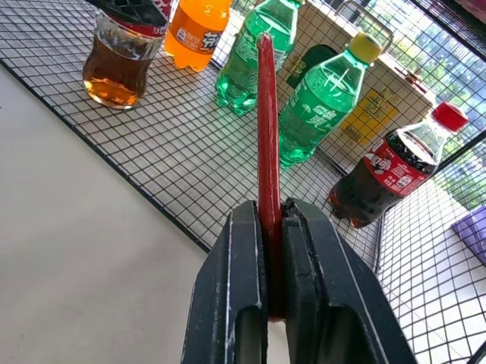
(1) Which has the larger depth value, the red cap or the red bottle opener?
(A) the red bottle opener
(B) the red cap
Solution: B
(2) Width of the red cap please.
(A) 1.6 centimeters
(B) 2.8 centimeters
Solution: B
